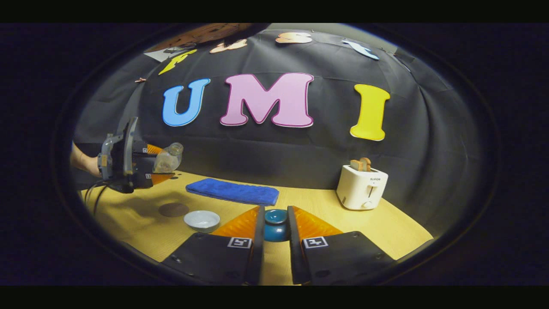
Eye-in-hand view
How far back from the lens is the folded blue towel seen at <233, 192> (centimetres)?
44.5 cm

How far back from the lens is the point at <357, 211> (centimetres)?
33.5 cm

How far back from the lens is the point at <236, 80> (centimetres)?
41.7 cm

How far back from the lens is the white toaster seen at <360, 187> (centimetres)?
32.0 cm

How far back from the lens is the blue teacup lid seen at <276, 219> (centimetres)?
11.9 cm

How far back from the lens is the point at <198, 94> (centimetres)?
45.6 cm

